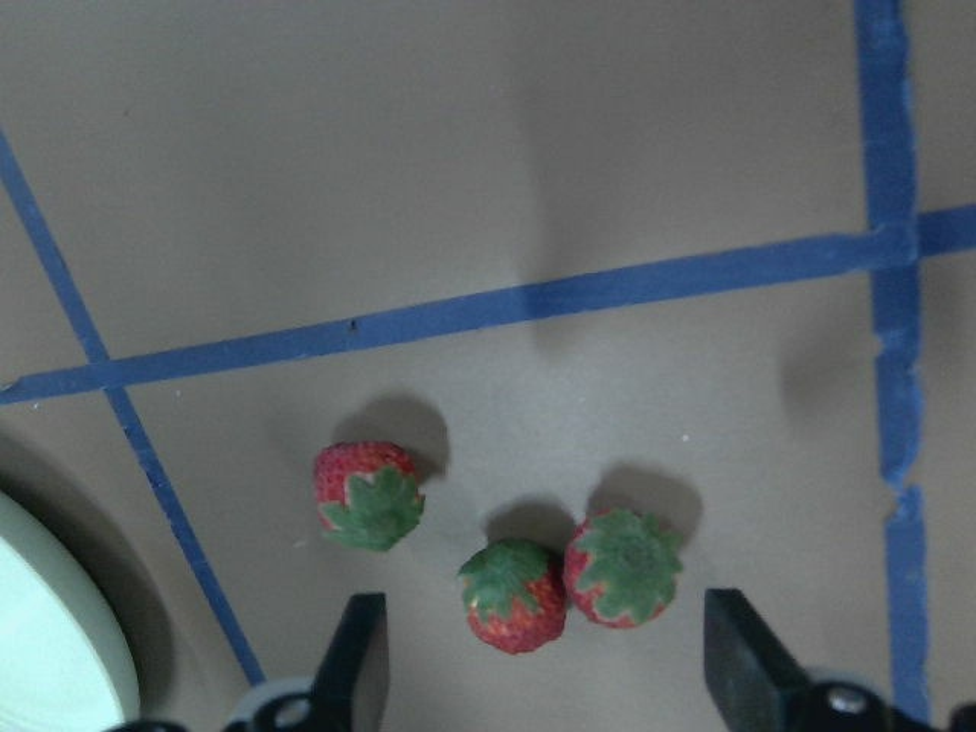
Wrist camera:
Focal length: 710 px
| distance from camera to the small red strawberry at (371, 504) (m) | 0.204 |
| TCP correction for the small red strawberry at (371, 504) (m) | 0.047 to the left, 0.014 up |
